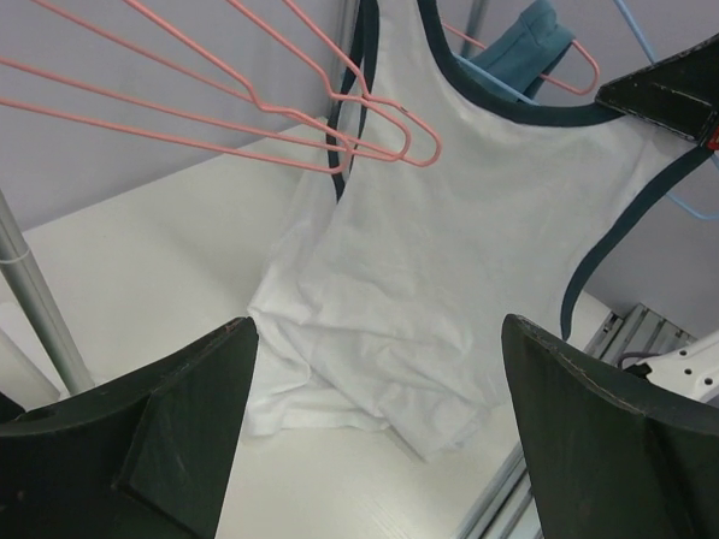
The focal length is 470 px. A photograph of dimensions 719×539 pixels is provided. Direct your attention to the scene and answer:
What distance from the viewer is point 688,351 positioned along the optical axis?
484 millimetres

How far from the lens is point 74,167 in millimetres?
710

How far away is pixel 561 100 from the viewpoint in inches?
28.20

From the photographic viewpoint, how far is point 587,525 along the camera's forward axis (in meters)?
0.086

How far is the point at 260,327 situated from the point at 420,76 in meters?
0.377

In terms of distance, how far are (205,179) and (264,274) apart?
315 mm

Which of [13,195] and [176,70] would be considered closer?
[13,195]

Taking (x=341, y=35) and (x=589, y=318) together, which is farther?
(x=341, y=35)

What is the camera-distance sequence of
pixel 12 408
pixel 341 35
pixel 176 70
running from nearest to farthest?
pixel 12 408 < pixel 176 70 < pixel 341 35

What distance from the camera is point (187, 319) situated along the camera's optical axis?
641mm

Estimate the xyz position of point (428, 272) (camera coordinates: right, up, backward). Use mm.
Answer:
(75, -3, -513)

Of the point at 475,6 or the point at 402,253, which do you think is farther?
the point at 475,6

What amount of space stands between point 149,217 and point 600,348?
0.739 meters

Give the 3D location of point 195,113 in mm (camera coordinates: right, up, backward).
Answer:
(-280, 267, -808)

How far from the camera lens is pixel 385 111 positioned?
44.2cm

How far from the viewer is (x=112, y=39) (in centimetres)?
63.0

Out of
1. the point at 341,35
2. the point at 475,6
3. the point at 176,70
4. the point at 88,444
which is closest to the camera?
the point at 88,444

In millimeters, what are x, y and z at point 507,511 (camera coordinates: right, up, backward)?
(169, -277, -528)

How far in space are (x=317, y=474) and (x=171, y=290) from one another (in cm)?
32.7

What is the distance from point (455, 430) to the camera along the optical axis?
57.5 centimetres

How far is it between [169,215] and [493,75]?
0.532 metres

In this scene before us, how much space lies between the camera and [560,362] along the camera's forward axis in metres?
0.100

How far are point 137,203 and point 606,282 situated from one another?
80.5 centimetres
